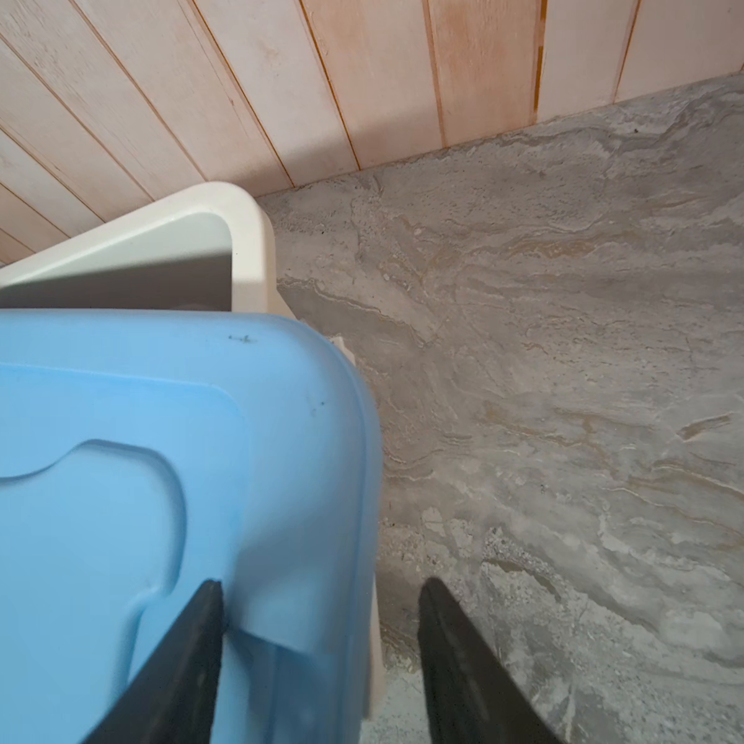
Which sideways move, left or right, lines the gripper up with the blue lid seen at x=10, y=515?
left

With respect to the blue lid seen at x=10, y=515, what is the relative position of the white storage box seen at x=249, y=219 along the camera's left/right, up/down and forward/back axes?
right: 7.4 centimetres; up: 9.4 centimetres; forward: 1.5 centimetres

